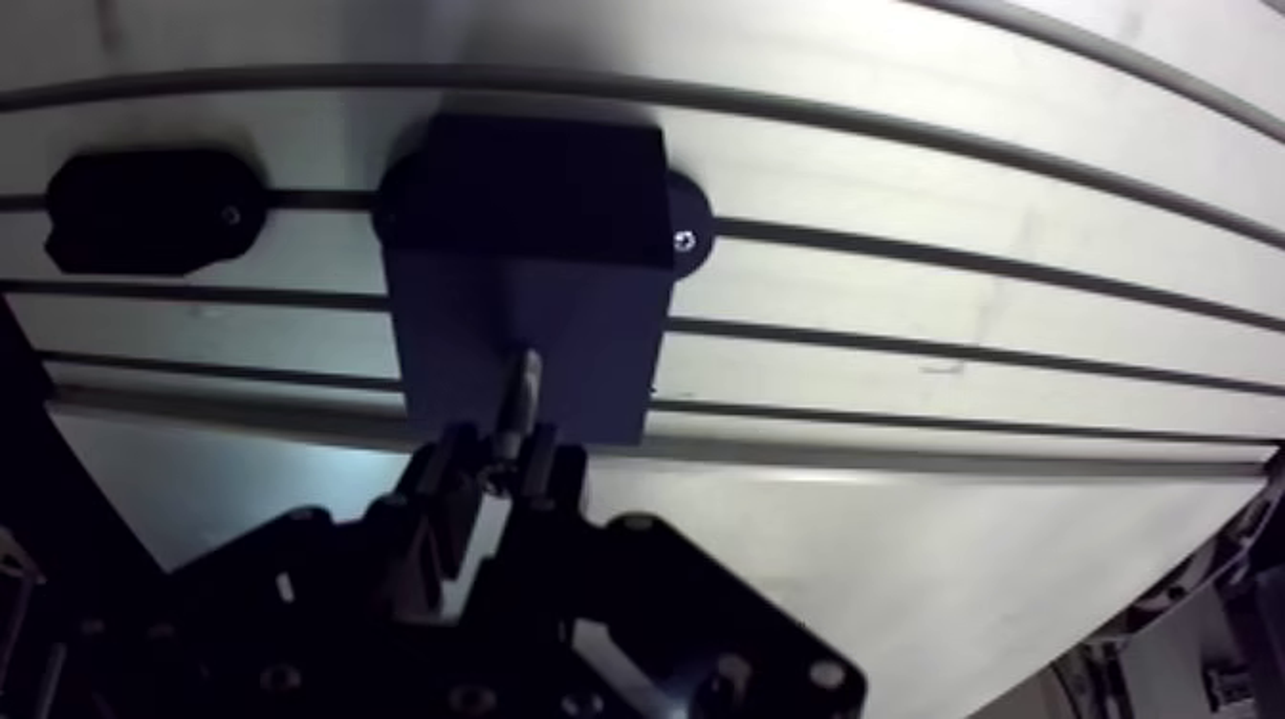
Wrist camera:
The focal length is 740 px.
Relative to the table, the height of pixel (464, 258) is 7.0 centimeters.
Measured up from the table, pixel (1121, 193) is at 0.0 centimeters.
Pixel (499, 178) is 3.7 centimeters above the table.
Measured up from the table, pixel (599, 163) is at 2.6 centimeters.
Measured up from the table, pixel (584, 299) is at 7.0 centimeters.
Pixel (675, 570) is 15.6 centimeters above the table.
